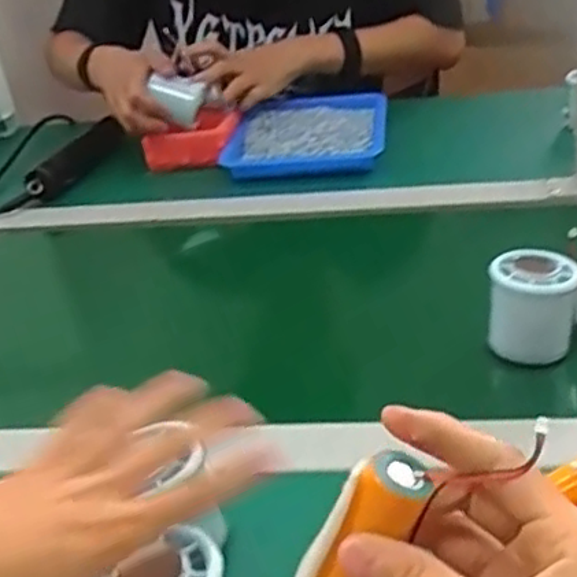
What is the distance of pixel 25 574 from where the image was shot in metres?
0.29

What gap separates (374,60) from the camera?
1039mm

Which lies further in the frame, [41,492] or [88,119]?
[88,119]

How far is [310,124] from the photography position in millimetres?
927

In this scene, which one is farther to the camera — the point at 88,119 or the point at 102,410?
the point at 88,119

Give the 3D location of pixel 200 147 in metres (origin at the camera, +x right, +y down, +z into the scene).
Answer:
(-0.097, -0.157, 0.892)

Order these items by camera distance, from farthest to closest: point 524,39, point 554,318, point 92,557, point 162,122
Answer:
point 524,39 > point 162,122 > point 554,318 > point 92,557

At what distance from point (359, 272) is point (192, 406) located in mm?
963

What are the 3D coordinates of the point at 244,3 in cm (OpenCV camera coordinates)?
(-5.8, -37.5, 104.2)

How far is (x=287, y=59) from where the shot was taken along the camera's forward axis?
985 millimetres

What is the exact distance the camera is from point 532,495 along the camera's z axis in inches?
9.94

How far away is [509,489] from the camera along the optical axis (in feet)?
0.84

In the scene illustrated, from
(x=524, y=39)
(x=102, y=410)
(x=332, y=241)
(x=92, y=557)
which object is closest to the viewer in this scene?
(x=92, y=557)

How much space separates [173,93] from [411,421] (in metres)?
0.70

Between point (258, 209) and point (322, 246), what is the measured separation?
1.618 ft

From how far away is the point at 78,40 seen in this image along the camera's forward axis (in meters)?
1.06

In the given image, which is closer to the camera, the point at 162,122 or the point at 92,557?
the point at 92,557

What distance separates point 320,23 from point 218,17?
0.14 m

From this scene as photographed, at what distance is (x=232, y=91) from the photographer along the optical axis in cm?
94.0

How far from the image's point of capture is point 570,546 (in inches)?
9.43

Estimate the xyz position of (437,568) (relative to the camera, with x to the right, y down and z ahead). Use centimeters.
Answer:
(4.4, 8.3, 24.3)

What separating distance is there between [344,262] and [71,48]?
526 mm

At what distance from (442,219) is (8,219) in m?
0.66
